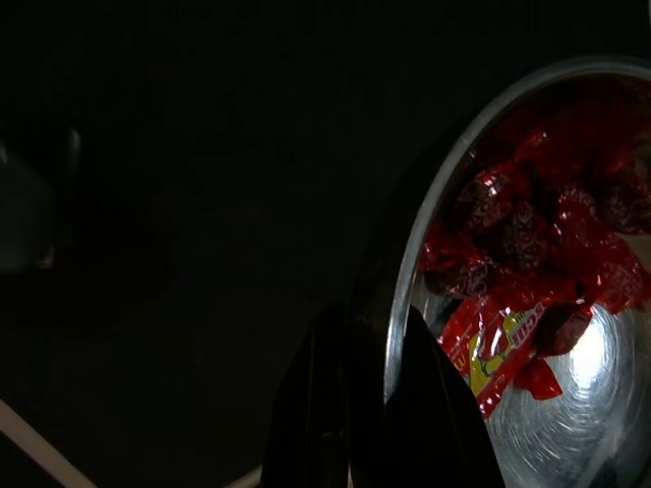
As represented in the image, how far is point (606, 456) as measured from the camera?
0.553 ft

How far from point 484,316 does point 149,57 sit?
0.53 metres

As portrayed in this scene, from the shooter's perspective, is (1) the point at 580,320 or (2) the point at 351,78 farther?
(2) the point at 351,78

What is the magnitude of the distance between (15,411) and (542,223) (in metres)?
0.69

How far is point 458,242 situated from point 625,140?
0.230ft

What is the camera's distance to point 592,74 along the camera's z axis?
0.365 feet

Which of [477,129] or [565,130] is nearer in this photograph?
[477,129]

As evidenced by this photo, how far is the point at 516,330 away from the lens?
0.490ft

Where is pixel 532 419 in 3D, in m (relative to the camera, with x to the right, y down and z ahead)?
(0.081, 0.070, 0.161)

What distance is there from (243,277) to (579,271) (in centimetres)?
48.3

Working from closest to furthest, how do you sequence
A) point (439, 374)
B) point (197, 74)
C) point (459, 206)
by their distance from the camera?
point (439, 374) → point (459, 206) → point (197, 74)

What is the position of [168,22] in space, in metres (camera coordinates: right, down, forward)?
(-0.196, -0.270, 0.511)

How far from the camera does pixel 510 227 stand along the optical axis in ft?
0.45

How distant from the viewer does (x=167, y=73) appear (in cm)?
52.2

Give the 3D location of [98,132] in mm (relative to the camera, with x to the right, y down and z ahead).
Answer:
(-284, -133, 512)

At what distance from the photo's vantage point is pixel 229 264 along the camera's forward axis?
0.58m

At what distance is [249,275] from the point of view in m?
0.59

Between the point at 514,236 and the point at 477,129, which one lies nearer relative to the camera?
the point at 477,129

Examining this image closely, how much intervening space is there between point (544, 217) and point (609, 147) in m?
0.03

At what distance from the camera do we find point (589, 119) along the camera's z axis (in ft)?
0.44

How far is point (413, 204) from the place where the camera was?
86mm

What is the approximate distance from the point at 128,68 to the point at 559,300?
53.9 cm

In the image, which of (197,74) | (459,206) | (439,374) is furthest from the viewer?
(197,74)
